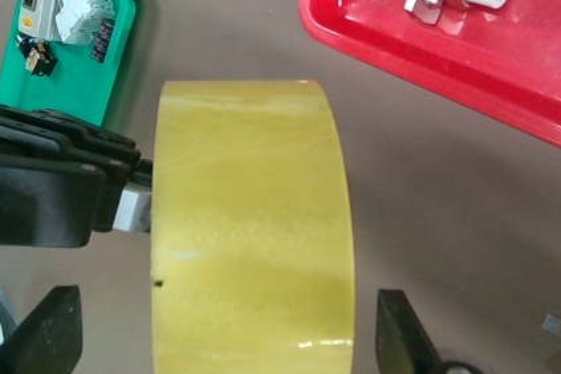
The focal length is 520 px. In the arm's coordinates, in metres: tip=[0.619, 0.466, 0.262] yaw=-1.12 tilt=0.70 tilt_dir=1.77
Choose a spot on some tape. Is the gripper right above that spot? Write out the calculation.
Tape: pixel (253, 246)
Going straight down, the gripper lands at: (481, 206)
Gap right in the image ≈ 0.031 m, ignoring height (the point only appears left of the landing spot because of the viewpoint)
Gap up in the image ≈ 0.026 m, ignoring height (the point only appears below the landing spot because of the viewpoint)
Image right, in the arm's axes = (cos(yaw), sin(yaw)) = (cos(-1.12), sin(-1.12)) = (0.436, -0.900)
Image up, in the arm's axes = (-sin(yaw), cos(yaw)) = (0.900, 0.436)
Move = gap right · image right + gap up · image up = 0.031 · (0.436, -0.900) + 0.026 · (0.900, 0.436) = (0.037, -0.017) m
Goal = tip + move = (0.619, 0.466) + (0.037, -0.017) = (0.656, 0.449) m
Length of the move = √(0.037² + (-0.017)²) = 0.041 m
Lined up (within 0.02 m)? 0.041 ≥ 0.02, so no
